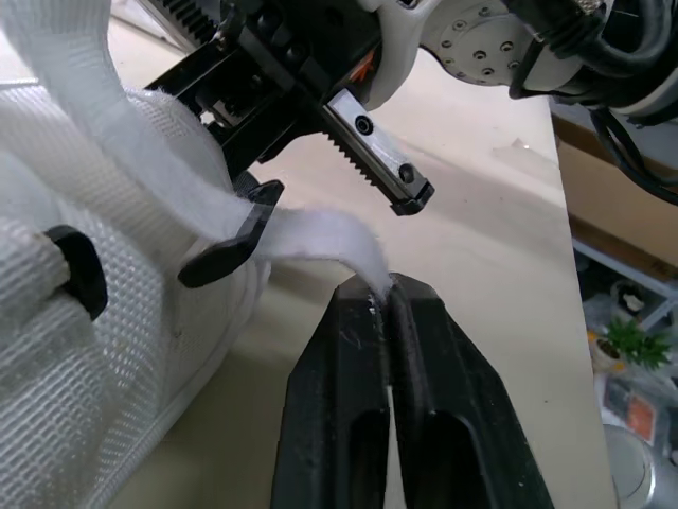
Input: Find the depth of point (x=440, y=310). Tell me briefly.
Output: The range from the camera to point (x=440, y=310) is 7.4 cm.
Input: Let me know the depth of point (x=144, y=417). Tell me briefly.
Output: The camera sees point (x=144, y=417) at a depth of 8.2 cm.
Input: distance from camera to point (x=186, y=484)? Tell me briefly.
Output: The camera is separated from point (x=186, y=484) by 9.7 cm.
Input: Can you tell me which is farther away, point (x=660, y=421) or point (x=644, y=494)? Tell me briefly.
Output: Of the pair point (x=660, y=421) and point (x=644, y=494), the one farther out is point (x=660, y=421).
